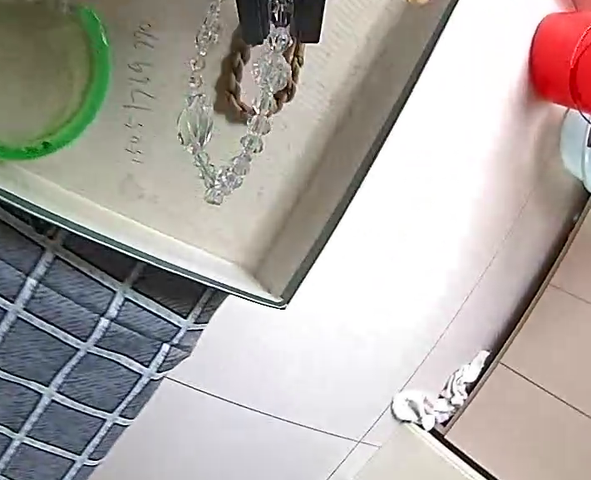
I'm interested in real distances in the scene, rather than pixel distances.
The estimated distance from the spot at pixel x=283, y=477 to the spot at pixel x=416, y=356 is 48 centimeters.
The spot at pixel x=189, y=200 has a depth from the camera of 24 centimeters.
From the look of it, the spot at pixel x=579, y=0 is 119 centimeters from the camera.
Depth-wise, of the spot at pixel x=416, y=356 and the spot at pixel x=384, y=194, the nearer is the spot at pixel x=384, y=194.
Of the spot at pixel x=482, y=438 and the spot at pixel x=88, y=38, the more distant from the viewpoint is the spot at pixel x=482, y=438.
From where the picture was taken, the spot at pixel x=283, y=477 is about 127 centimeters away.
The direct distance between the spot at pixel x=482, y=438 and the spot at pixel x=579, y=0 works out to 131 centimeters.
